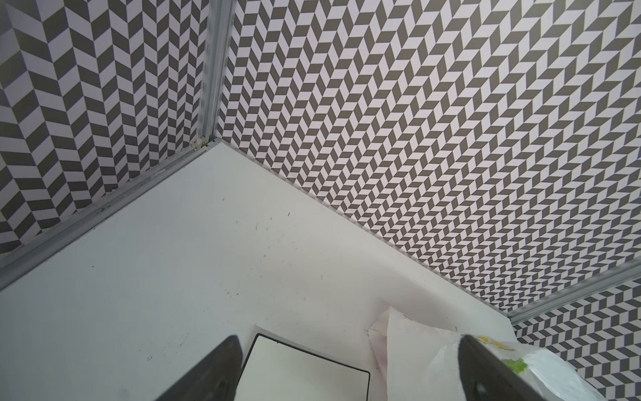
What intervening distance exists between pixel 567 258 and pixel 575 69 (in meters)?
0.500

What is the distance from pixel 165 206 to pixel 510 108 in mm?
711

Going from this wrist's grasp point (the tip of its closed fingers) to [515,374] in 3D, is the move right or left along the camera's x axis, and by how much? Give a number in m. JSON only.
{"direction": "right", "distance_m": 0.055}

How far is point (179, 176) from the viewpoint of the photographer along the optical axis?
0.466 meters

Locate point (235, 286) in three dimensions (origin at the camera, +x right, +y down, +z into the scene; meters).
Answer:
(-0.194, 0.114, 0.399)

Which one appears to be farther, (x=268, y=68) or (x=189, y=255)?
(x=268, y=68)

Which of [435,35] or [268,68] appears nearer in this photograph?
[435,35]

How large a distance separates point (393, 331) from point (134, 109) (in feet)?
1.865

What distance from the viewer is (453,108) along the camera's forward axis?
48.7 cm

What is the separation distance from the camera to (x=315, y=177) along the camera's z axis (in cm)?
64.0

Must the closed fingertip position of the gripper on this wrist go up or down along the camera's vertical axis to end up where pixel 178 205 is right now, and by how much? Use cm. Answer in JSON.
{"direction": "up", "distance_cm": 7.5}

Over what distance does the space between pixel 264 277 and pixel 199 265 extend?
11.3 centimetres

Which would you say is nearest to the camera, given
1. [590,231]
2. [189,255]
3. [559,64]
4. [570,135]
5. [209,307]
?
[209,307]

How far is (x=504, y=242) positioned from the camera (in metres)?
0.665

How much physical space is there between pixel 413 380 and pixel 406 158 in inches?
17.30

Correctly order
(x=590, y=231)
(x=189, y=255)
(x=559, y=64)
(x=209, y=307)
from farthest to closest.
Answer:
(x=590, y=231) > (x=559, y=64) > (x=189, y=255) > (x=209, y=307)

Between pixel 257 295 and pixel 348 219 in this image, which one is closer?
pixel 257 295

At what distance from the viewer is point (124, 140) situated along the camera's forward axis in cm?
39.5

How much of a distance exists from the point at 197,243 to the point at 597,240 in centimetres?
98.3

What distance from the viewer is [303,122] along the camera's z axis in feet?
1.815

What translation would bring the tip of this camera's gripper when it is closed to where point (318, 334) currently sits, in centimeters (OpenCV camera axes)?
(-4.9, 15.5, 33.2)

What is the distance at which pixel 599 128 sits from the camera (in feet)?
1.530

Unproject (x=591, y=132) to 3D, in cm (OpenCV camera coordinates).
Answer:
(51.8, -17.5, 47.2)

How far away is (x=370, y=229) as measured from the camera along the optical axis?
71.6 cm

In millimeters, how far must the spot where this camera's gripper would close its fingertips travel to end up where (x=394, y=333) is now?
326

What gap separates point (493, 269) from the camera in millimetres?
731

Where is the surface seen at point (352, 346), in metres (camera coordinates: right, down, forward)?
(0.014, 0.237, 0.448)
